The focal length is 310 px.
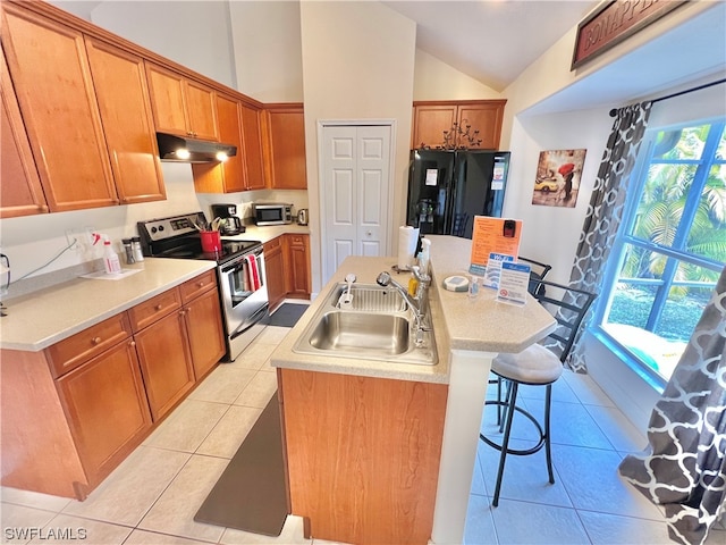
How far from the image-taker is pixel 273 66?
3.80 m

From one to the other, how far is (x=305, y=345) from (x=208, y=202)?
2755mm

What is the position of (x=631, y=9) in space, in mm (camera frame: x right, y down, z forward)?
(1243, -1216, 1417)

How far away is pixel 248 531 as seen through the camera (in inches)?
56.1

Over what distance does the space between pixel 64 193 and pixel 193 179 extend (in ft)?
4.77

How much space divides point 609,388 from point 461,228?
1851 mm

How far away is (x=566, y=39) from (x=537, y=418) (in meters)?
2.59

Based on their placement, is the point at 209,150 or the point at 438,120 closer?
the point at 209,150

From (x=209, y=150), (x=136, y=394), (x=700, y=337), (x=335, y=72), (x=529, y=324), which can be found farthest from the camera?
(x=335, y=72)

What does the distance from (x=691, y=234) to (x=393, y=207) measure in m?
2.46

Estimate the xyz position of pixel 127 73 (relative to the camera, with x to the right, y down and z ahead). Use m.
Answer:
(-1.55, -1.31, 2.01)

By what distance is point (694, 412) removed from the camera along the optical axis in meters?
1.44

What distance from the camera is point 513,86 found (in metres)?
3.16

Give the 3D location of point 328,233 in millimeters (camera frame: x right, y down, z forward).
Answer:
(-427, -482, 3771)

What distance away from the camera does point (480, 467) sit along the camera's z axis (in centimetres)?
176

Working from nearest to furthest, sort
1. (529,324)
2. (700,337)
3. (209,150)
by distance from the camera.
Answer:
1. (529,324)
2. (700,337)
3. (209,150)

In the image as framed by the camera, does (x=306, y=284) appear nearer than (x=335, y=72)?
No

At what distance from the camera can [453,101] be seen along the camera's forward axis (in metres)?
3.49

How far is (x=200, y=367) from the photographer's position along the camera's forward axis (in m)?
2.35

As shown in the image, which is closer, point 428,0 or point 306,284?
point 428,0

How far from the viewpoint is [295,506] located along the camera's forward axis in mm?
1354

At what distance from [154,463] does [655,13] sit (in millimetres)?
3282

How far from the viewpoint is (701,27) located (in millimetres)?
1186
